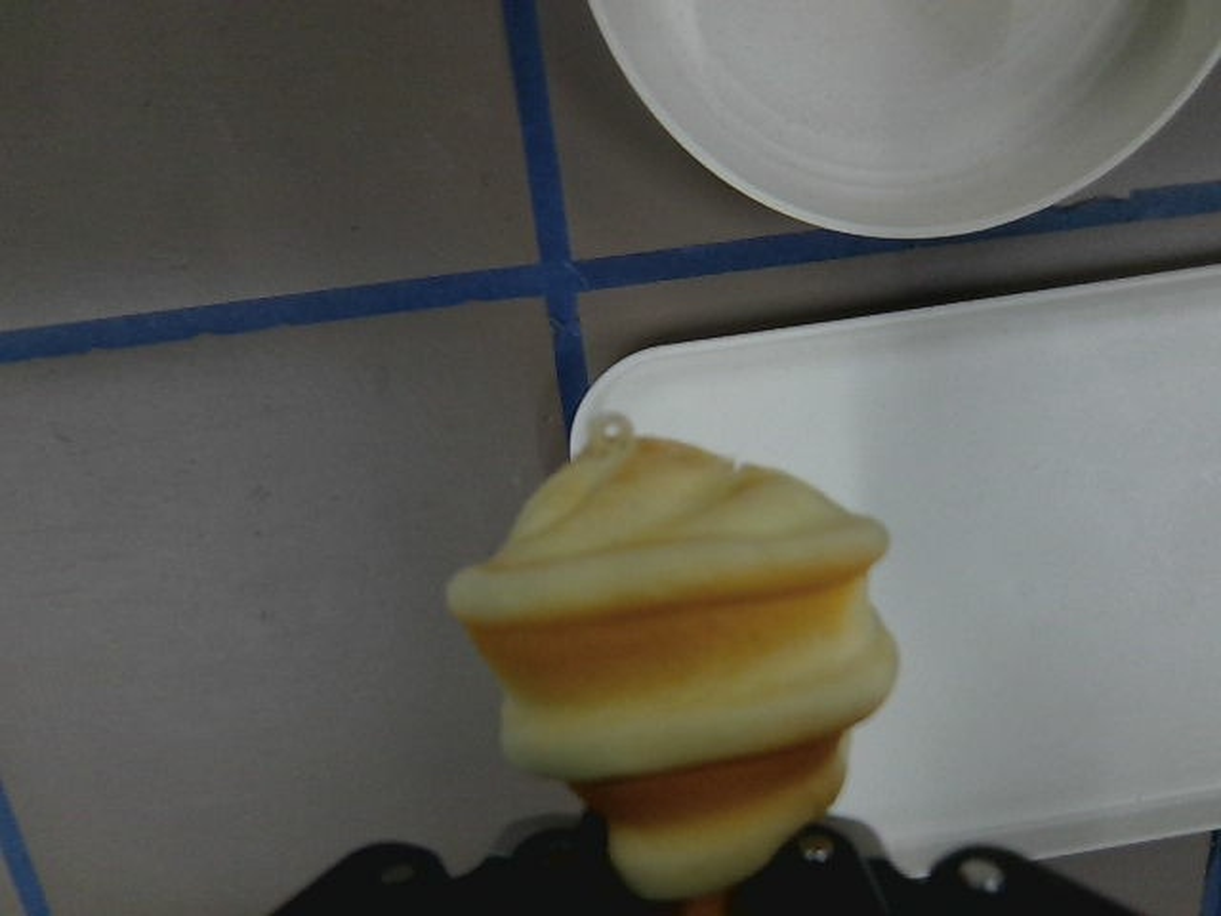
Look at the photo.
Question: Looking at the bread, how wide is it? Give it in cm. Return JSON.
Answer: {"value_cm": 5.3}

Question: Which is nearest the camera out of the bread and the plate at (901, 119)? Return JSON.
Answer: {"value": "bread"}

